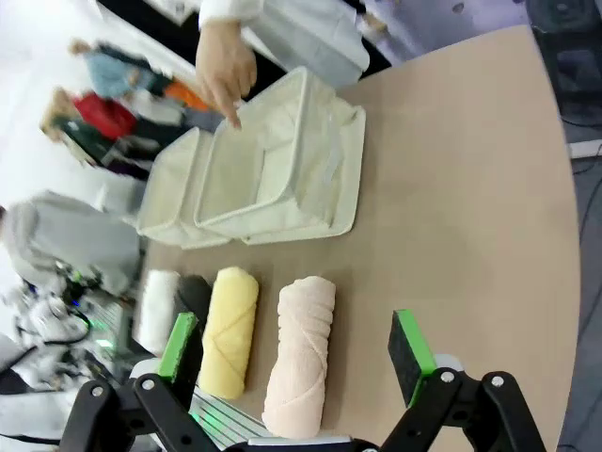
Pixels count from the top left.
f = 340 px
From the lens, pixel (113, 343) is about 183cm away.
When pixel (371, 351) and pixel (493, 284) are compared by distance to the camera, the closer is pixel (493, 284).
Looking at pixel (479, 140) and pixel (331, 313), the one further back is pixel (331, 313).
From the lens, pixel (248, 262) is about 66cm away.
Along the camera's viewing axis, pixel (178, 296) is 69cm out.
